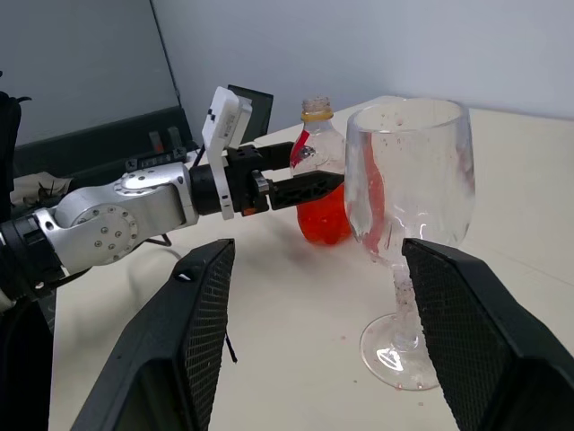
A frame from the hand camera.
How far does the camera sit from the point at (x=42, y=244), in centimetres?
The depth is 26.4cm.
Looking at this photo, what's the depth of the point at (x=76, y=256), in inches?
Estimated at 10.8in.
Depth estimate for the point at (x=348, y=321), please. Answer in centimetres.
The camera is 28.7cm from the point at (x=348, y=321).
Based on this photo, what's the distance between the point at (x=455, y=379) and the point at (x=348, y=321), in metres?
About 0.220m apart.
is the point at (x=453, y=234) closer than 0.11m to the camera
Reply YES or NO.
NO
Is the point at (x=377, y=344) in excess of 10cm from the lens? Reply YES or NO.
YES
